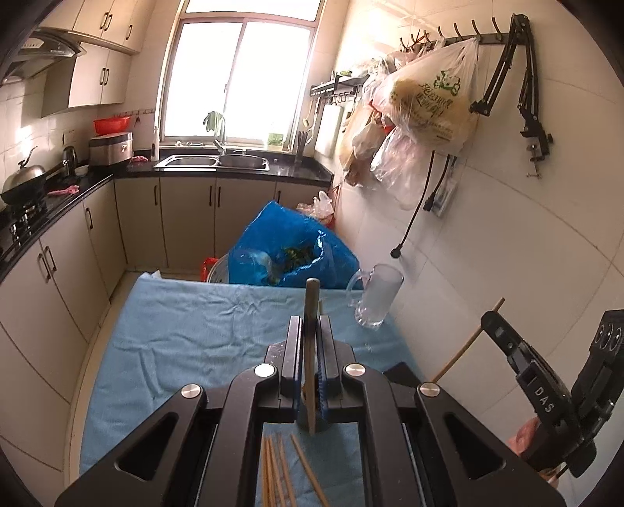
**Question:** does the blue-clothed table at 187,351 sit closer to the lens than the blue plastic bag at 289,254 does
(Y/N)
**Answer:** Y

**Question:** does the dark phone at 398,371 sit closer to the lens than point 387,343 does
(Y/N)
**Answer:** Y

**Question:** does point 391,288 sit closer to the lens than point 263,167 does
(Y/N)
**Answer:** Y

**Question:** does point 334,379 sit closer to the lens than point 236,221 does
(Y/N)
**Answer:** Y

